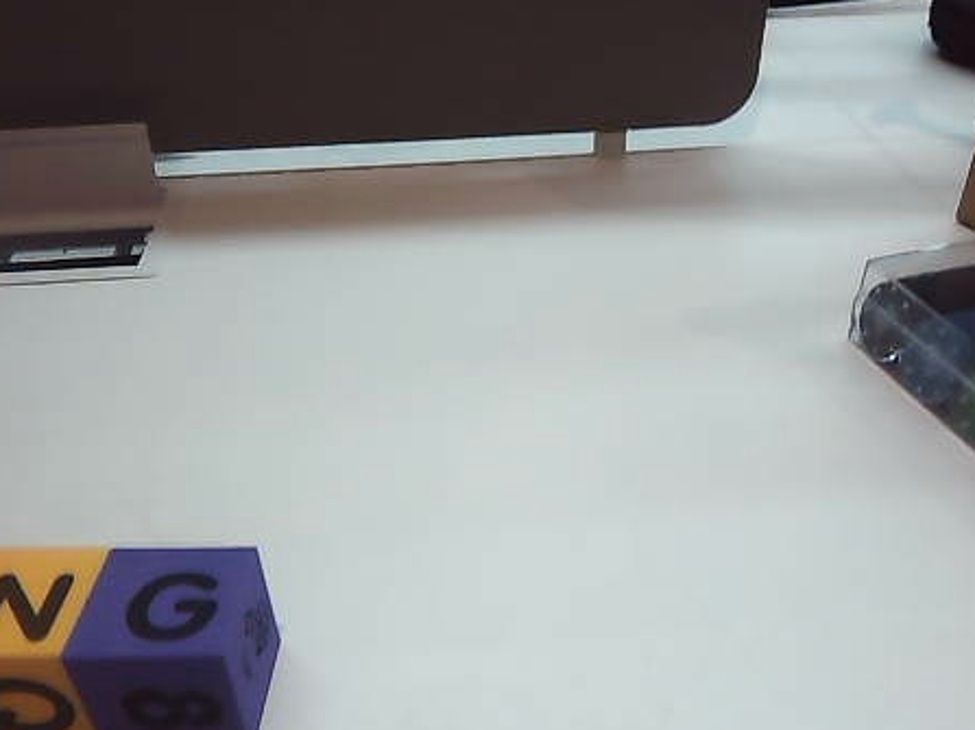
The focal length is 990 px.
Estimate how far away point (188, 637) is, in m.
0.318
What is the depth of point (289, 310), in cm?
58.5
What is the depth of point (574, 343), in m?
0.554
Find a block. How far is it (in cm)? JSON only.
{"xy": [173, 648], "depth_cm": 31.5}
